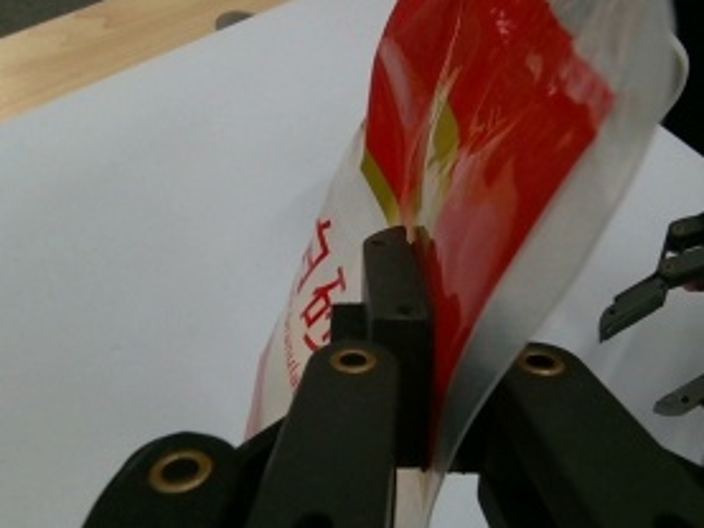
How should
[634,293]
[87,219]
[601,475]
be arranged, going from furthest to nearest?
[87,219] → [634,293] → [601,475]

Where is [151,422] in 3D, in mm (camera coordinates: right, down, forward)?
(-100, 79, 275)

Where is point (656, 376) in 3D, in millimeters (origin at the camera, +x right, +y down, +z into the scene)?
(214, 79, 382)

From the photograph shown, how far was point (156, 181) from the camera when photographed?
0.35 metres

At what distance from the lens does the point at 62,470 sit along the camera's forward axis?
0.829 feet

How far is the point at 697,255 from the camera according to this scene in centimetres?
28.1

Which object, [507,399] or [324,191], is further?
[324,191]

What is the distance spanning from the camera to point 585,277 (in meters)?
0.41

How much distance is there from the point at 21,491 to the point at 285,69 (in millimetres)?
333

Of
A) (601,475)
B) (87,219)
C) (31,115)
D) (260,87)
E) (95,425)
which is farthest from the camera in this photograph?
(260,87)

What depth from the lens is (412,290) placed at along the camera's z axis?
0.09 meters

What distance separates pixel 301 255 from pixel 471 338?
27.9 cm

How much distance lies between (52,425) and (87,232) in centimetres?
11.1

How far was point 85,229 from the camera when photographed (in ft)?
1.04

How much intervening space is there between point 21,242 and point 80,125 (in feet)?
0.30

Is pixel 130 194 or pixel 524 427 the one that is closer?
pixel 524 427

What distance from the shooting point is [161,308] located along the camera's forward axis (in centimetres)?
30.7

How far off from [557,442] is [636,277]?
0.42m

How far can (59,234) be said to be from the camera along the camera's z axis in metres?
0.31

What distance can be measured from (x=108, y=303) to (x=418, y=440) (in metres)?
0.26

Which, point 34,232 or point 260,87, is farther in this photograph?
point 260,87

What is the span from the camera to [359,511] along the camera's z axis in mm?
52

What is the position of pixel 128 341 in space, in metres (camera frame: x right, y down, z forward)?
(-0.118, 0.041, 0.292)
